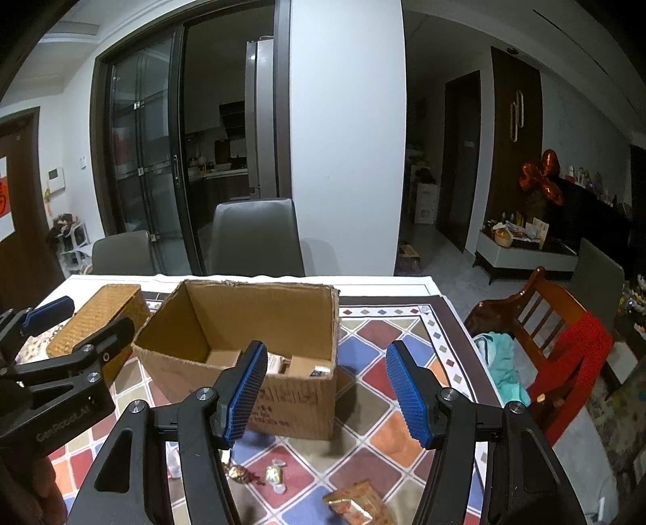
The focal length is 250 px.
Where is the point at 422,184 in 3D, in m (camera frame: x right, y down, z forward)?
(1.303, -1.283, 3.062)

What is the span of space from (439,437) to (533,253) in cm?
252.1

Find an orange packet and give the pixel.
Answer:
[355,505]

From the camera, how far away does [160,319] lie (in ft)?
0.894

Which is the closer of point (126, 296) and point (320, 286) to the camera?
point (320, 286)

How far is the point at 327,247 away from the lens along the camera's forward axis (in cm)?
143.7

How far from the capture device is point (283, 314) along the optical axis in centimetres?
34.6

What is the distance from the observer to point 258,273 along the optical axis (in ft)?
3.425

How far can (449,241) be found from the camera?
9.268ft

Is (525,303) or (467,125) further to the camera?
(467,125)

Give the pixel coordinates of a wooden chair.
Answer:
(553, 323)

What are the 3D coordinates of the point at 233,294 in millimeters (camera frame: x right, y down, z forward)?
(-132, 23, 335)

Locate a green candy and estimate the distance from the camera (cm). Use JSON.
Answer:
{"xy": [273, 473], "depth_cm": 22.4}

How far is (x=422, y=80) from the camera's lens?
262.3cm

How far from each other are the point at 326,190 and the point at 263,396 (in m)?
1.199

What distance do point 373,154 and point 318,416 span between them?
1239 millimetres

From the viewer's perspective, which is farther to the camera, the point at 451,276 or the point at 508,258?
the point at 451,276

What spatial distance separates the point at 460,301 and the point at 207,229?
9.971 ft

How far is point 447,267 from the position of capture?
2.252 metres

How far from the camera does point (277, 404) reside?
22.1 cm
